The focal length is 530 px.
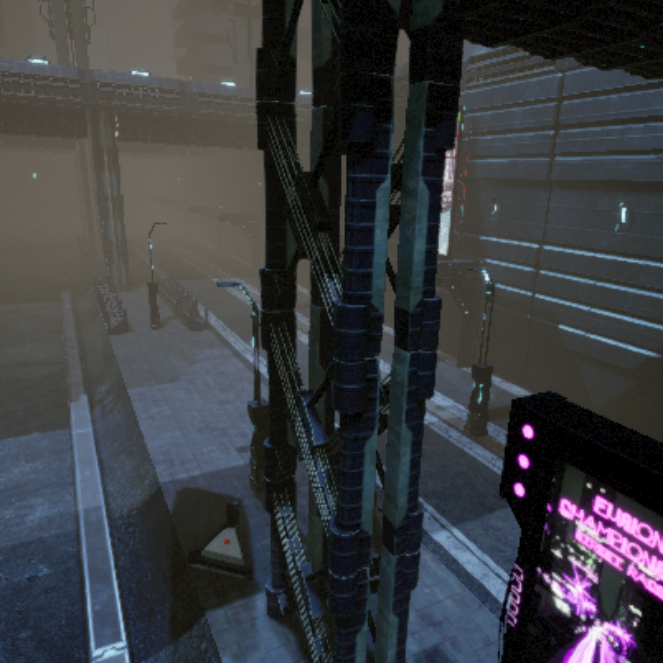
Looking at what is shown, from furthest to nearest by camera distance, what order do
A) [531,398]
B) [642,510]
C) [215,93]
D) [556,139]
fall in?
1. [215,93]
2. [556,139]
3. [531,398]
4. [642,510]

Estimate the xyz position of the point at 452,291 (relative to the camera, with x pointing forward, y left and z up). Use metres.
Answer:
(22.72, -5.30, 1.71)

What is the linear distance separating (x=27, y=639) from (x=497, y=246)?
20032mm

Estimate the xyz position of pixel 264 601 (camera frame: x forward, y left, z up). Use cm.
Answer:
(1041, 131, -539)

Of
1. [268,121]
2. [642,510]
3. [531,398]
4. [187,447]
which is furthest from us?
[187,447]

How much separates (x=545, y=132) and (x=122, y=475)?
18.8m

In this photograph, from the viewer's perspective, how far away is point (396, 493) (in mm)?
6943

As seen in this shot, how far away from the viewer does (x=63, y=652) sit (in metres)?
10.5

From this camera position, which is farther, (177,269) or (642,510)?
(177,269)

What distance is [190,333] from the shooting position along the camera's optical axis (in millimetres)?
28540

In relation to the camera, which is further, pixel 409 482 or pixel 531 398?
pixel 409 482

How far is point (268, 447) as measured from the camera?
29.3 feet

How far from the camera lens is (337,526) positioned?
6.84 m

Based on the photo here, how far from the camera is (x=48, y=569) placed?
12788 millimetres

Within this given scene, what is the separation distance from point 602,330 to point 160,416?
617 inches

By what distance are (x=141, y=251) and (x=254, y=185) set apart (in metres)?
17.1

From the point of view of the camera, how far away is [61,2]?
134 feet

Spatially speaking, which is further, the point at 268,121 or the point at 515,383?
the point at 515,383

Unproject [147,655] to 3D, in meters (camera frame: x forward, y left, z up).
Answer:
(10.33, 3.59, -6.39)

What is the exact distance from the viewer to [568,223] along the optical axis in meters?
19.1

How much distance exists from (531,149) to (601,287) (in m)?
6.09

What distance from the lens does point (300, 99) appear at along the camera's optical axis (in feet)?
130

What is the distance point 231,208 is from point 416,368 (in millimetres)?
52915
